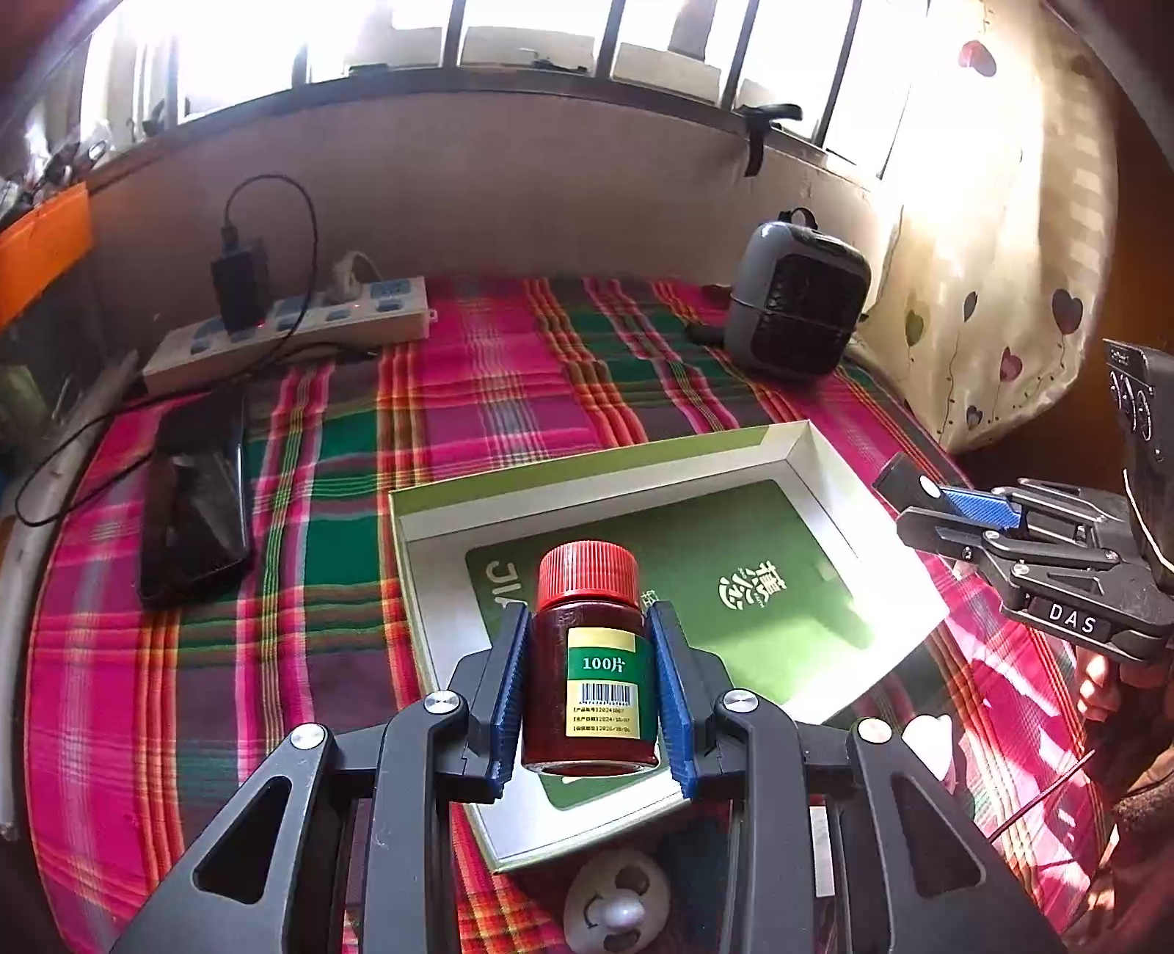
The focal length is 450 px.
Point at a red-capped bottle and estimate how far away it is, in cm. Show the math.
Pixel: (588, 657)
Edges: (527, 658), (654, 658)
Apparent span = 654 − 527 = 127 px
Physical span ≈ 2.8 cm
Depth = focal length × physical span / apparent span = 450 × 2.8 / 127 = 9.9 cm
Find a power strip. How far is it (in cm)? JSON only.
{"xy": [389, 312], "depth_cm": 28.9}
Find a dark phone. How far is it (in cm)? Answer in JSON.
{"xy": [197, 511], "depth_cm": 17.2}
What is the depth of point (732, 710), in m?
0.073
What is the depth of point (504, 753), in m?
0.072
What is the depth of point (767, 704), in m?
0.074
